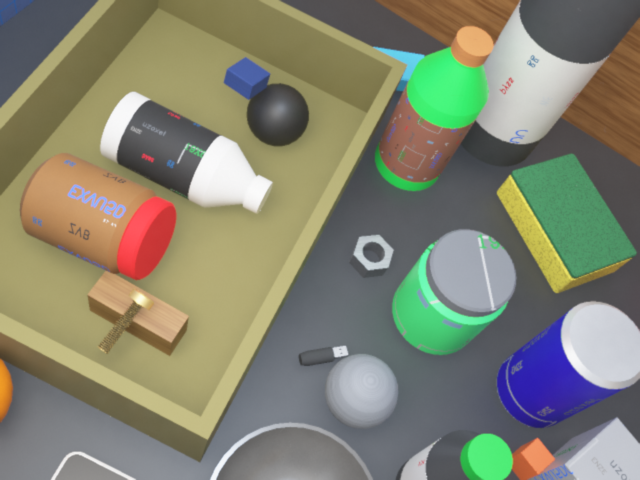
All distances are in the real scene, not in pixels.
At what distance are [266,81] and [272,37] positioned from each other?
0.076 meters

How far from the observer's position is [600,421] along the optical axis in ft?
2.109

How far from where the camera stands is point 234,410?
22.92 inches

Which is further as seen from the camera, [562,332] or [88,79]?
[88,79]

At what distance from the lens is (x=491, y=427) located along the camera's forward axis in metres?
0.620

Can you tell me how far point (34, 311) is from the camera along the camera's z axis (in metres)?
0.583

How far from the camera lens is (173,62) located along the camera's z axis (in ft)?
2.366

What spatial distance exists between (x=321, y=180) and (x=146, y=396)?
0.277m

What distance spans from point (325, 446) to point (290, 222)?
0.664ft

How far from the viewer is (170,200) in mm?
652

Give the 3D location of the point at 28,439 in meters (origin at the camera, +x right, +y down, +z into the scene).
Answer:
(-0.210, 0.144, 0.542)

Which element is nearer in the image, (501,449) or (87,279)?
(501,449)

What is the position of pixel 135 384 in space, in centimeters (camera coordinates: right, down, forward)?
(-12.3, 9.6, 50.1)

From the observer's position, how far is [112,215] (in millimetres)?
540

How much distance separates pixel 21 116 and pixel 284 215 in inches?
9.05

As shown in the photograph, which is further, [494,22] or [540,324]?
[494,22]

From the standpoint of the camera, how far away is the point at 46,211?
21.54 inches

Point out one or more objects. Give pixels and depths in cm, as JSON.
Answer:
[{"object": "ball", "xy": [361, 391], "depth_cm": 55.3}]
